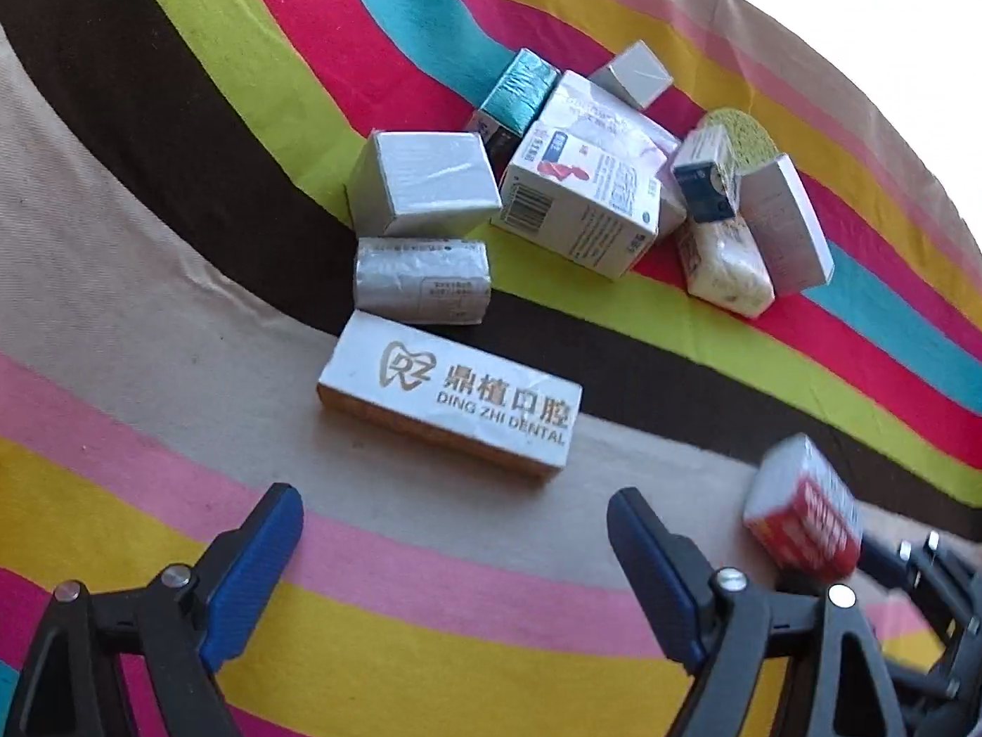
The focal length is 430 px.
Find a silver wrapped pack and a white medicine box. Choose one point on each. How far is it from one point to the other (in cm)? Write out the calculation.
Silver wrapped pack: pixel (421, 280), depth ≈ 13.8 cm
White medicine box: pixel (585, 201), depth ≈ 15.7 cm
Offset across the image ≈ 7.3 cm
Depth offset = 15.7 - 13.8 = 1.9 cm
Distance = √(offset across the image² + depth offset²) = √(7.3² + 1.9²) = 7.5 cm
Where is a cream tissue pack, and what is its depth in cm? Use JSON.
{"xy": [723, 261], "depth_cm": 18.5}
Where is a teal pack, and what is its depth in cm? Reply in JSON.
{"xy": [516, 91], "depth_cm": 18.1}
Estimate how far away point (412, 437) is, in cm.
13.3
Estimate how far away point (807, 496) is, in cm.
12.0
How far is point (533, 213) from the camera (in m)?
0.168
